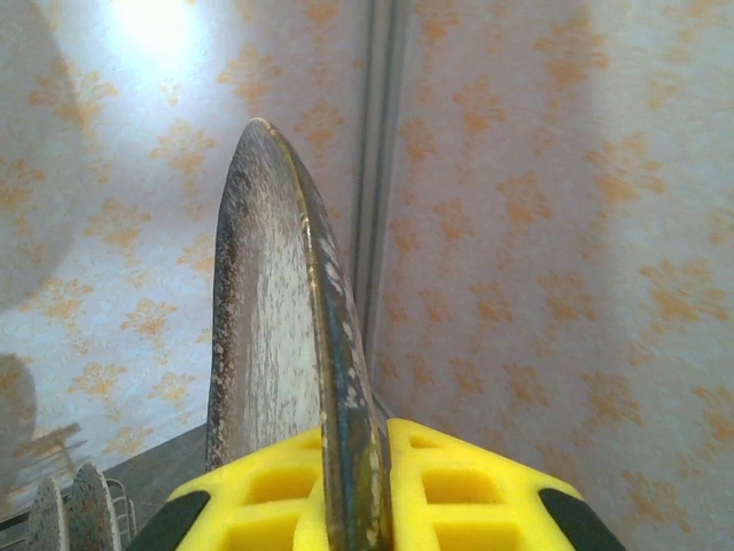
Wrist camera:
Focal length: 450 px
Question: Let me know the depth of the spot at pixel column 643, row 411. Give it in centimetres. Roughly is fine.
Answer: Around 36 centimetres.

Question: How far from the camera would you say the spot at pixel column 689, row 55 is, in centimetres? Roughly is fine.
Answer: Estimated at 26 centimetres.

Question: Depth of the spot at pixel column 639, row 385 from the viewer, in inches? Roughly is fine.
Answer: It's about 14 inches away.

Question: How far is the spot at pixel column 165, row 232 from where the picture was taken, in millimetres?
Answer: Looks like 453 millimetres.

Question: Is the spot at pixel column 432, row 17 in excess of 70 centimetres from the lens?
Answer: No

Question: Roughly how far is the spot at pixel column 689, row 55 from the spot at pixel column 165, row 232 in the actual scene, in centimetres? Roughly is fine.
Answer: roughly 45 centimetres

